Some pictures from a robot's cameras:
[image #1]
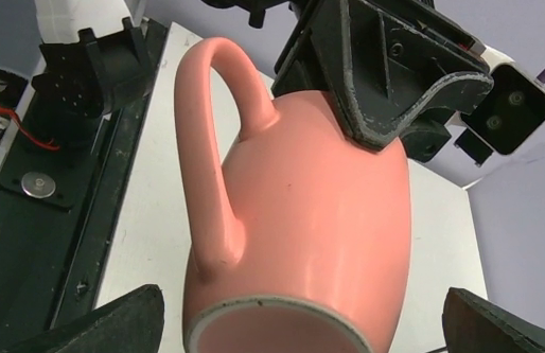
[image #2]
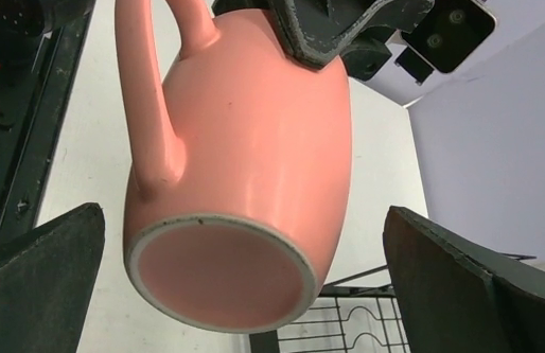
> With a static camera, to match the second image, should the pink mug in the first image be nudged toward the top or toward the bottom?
toward the top
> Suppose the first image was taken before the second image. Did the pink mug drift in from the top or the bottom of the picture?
the bottom
